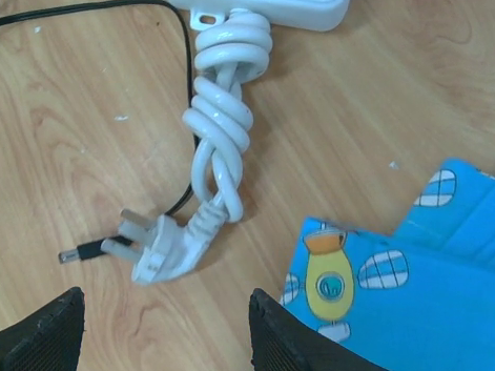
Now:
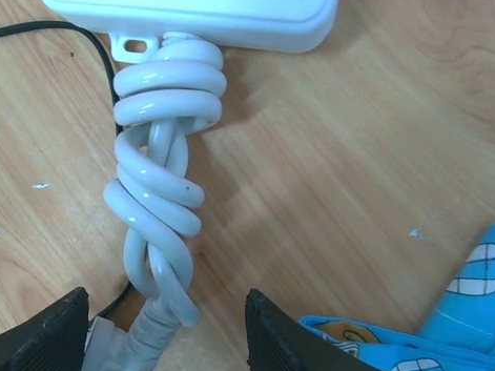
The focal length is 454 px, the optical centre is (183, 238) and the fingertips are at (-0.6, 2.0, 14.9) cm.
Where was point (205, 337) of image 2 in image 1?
[235, 241]
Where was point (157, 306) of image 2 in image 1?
[214, 201]
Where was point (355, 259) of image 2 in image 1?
[349, 181]
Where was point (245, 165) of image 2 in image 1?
[277, 112]
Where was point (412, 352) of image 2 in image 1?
[384, 247]
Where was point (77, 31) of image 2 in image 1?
[164, 6]
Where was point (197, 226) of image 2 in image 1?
[247, 143]
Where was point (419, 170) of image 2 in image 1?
[398, 120]
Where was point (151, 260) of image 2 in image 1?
[214, 164]
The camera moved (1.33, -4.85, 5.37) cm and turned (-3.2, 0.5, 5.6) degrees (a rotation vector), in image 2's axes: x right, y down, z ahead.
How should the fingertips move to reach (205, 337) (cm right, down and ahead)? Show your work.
In image 1: (235, 241)
Lens distortion: small
With the camera's turn undone = (235, 241) rotated by (3.2, -0.5, -5.6) degrees = (230, 211)
Parallax in y = 211 - 337 = -126 px
Pixels from centre = 211 - 238 = -27 px
Depth = (focal length * move down - pixels from centre * move ahead) / parallax = (454 * (-4.85) - (-27) * 5.37) / (-126) = (-2201.9 - (-144.99)) / (-126) = -2056.91 / (-126) = 16.3 cm
Right of the camera = (x - centre x) * depth / focal length = (205 - 183) * 16.3 / 454 = 0.8 cm
Down from the camera = (y - centre y) * depth / focal length = (337 - 238) * 16.3 / 454 = 3.6 cm
Offset = (right, down, depth) - fingertips = (0.8, 3.6, 16.3) - (-0.6, 2.0, 14.9) = (1.4, 1.6, 1.4) cm
If I closed now, would that point be between the fingertips? no
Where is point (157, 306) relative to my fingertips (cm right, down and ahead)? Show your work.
In image 1: (214, 201)
Lens distortion: small
With the camera's turn undone = (214, 201) rotated by (3.2, -0.5, -5.6) degrees = (205, 173)
Parallax in y = 173 - 306 = -133 px
Pixels from centre = 173 - 238 = -65 px
Depth = (focal length * move down - pixels from centre * move ahead) / parallax = (454 * (-4.85) - (-65) * 5.37) / (-133) = (-2201.9 - (-349.05)) / (-133) = -1852.85 / (-133) = 13.9 cm
Right of the camera = (x - centre x) * depth / focal length = (157 - 183) * 13.9 / 454 = -0.8 cm
Down from the camera = (y - centre y) * depth / focal length = (306 - 238) * 13.9 / 454 = 2.1 cm
Offset = (right, down, depth) - fingertips = (-0.8, 2.1, 13.9) - (-0.6, 2.0, 14.9) = (-0.2, 0.1, -1.0) cm
If I closed now, would that point be between the fingertips? yes
